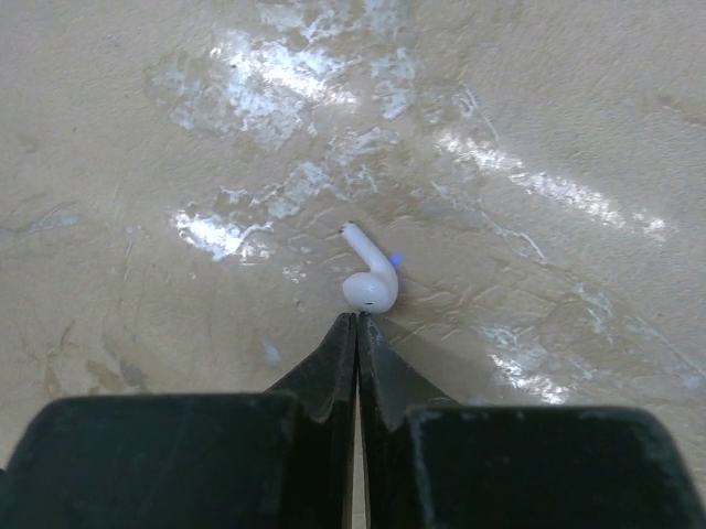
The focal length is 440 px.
the surface at column 513, row 169 camera distance = 137 mm
the surface at column 87, row 57 depth value = 158 mm
measured depth of the surface at column 257, row 196 = 154 mm
